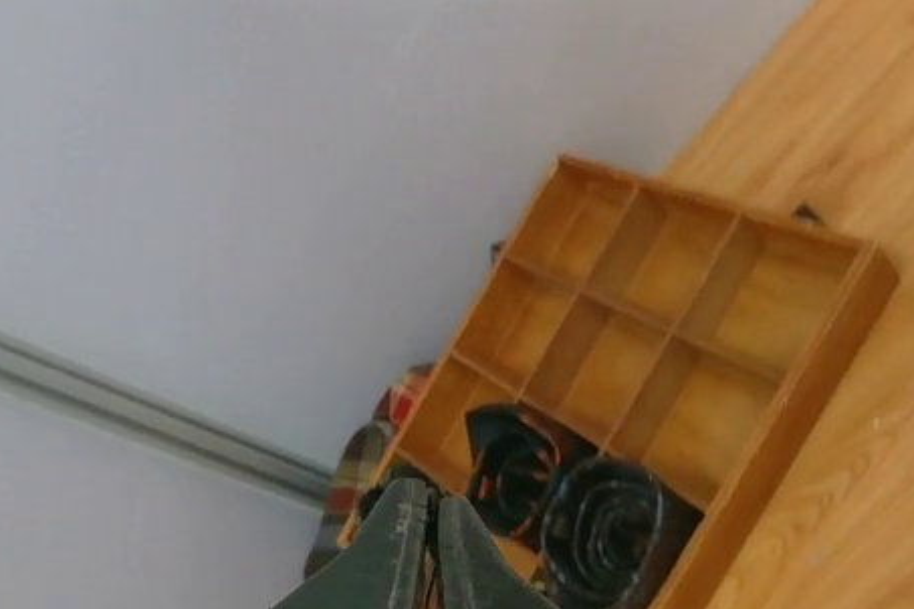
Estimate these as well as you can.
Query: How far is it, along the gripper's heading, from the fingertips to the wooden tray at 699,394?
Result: 28.3 centimetres
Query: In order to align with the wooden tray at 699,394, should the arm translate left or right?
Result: Right
